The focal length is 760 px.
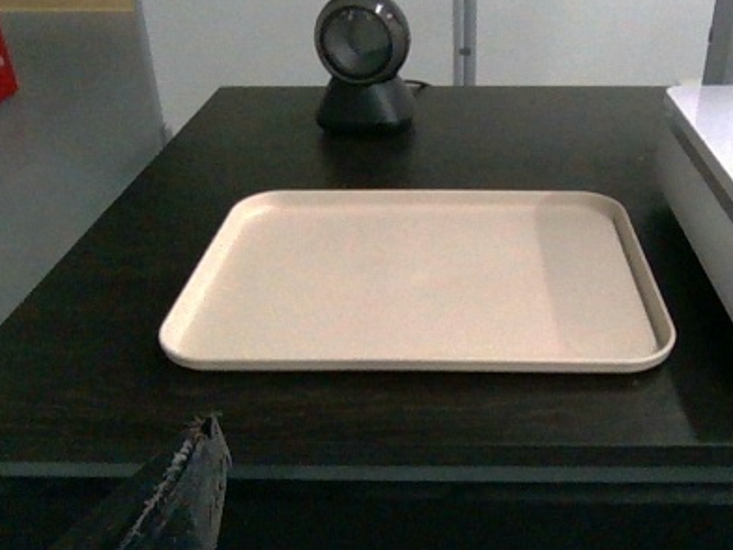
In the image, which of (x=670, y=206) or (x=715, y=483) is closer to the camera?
(x=715, y=483)

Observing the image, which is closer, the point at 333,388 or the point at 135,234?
the point at 333,388

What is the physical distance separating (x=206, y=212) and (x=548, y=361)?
0.33 metres

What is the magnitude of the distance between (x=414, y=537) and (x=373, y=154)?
1.312ft

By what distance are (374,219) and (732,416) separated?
311 millimetres

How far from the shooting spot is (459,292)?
49.4cm

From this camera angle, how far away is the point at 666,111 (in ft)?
1.82

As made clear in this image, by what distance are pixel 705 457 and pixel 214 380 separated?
269 millimetres

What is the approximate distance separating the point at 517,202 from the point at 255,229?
0.677 feet

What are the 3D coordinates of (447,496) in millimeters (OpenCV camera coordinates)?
(43, 115, 388)

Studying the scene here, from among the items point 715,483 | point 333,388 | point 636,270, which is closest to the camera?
point 715,483

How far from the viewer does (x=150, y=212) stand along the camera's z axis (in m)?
0.64

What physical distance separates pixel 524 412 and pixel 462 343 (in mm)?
68

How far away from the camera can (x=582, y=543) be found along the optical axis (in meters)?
0.39

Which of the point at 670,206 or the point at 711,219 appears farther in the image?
the point at 670,206

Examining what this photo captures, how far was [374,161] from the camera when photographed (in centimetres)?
69.7

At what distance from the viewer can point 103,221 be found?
622 millimetres

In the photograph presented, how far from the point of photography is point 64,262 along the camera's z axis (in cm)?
56.7

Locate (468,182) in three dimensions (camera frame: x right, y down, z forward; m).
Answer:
(0.089, -0.081, 0.645)

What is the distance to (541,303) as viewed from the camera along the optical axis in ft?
1.55

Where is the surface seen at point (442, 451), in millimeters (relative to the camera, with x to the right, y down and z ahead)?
(39, 90, 378)

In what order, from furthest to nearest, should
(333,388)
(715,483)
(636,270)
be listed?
(636,270) → (333,388) → (715,483)

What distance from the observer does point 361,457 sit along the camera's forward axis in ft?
1.27
